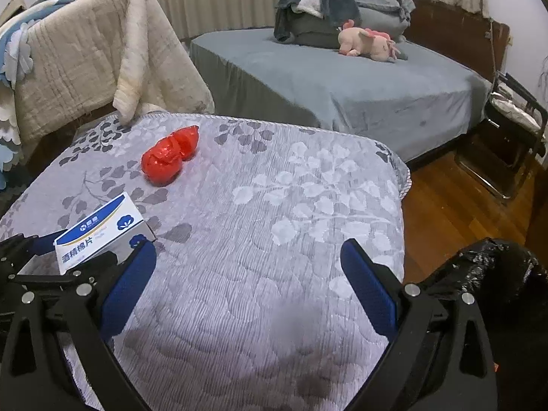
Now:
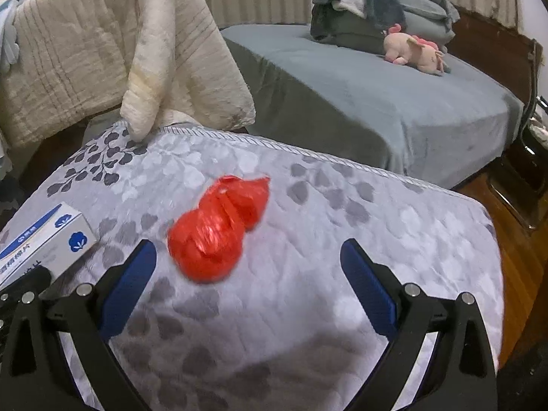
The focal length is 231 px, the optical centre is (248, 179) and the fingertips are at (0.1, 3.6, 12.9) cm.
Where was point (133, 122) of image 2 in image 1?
[122, 110]
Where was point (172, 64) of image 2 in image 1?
[147, 71]
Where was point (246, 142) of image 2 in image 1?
[194, 117]
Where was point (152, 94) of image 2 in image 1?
[134, 91]
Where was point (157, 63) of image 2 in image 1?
[136, 71]
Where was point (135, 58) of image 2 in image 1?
[121, 68]
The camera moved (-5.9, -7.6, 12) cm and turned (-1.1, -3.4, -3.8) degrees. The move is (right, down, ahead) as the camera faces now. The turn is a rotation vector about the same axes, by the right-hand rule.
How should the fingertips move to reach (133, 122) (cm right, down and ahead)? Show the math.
In image 1: (122, 110)
Lens distortion: too large to triangulate
Estimated depth ≈ 24.5 cm
Right of the camera ≈ -13.7 cm
Down from the camera ≈ -6.8 cm
Offset = (right, down, depth) − fingertips = (-13.7, -6.8, 24.5) − (0.1, 3.6, 12.9) = (-13.8, -10.4, 11.6) cm
Between the fingers? no
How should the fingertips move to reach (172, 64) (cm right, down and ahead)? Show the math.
In image 1: (147, 71)
Lens distortion: too large to triangulate
Estimated depth ≈ 26.8 cm
Right of the camera ≈ -10.2 cm
Down from the camera ≈ -15.3 cm
Offset = (right, down, depth) − fingertips = (-10.2, -15.3, 26.8) − (0.1, 3.6, 12.9) = (-10.3, -18.9, 13.9) cm
Between the fingers? no
